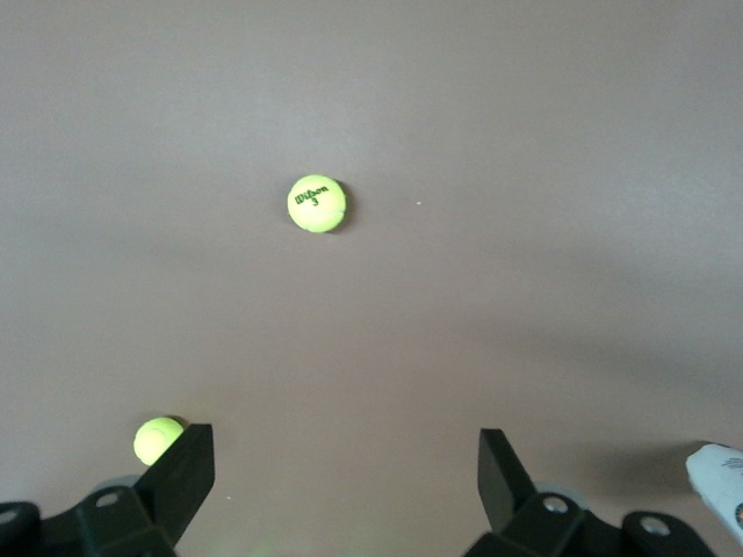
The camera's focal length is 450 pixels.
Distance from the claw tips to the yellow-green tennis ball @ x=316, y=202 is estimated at 393 millimetres.
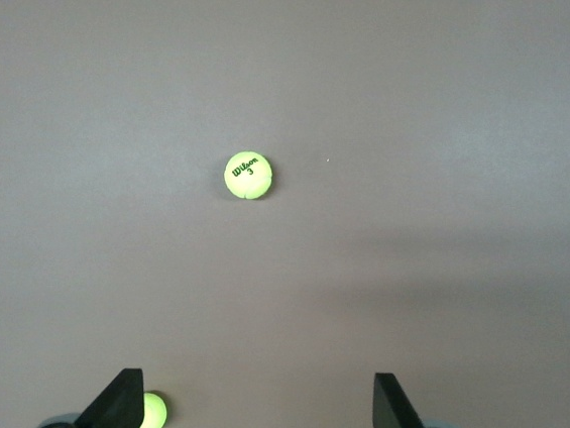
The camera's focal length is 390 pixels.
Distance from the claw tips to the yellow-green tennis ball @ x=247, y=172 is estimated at 421 millimetres.
